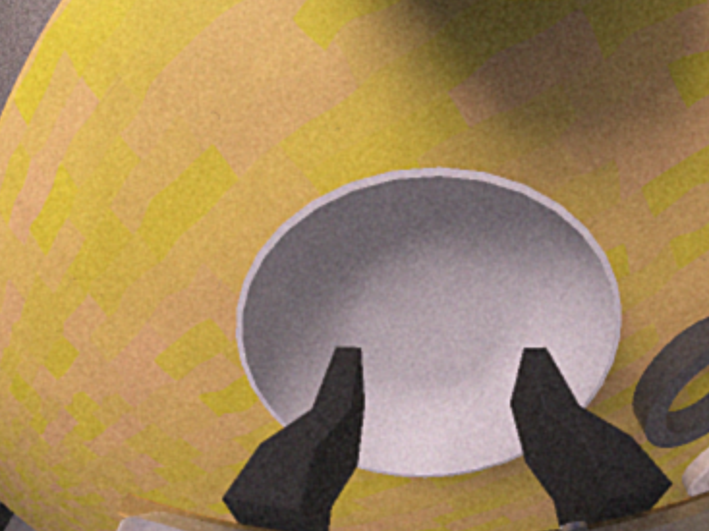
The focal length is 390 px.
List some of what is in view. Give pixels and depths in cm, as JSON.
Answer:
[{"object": "bowl", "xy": [427, 311], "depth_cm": 18.9}]

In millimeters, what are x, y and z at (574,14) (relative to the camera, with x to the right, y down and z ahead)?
(88, -107, 120)

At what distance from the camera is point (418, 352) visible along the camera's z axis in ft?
0.662

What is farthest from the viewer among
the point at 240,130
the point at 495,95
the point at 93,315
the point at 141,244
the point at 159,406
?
the point at 159,406

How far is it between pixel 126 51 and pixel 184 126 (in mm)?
55

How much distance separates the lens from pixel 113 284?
217 mm

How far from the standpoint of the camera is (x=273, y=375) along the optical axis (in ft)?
0.628

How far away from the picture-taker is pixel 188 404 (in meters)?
0.257

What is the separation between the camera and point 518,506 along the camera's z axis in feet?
0.911

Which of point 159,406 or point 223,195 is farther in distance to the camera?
point 159,406

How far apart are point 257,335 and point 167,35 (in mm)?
149

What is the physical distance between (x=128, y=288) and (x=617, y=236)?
278 mm

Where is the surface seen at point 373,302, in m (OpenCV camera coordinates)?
(0.009, 0.018, 0.191)

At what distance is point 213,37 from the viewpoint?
0.146 metres

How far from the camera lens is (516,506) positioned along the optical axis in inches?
10.94

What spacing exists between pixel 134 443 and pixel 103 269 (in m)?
0.193

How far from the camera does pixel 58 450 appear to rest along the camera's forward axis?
365mm

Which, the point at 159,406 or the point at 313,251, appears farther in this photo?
the point at 159,406
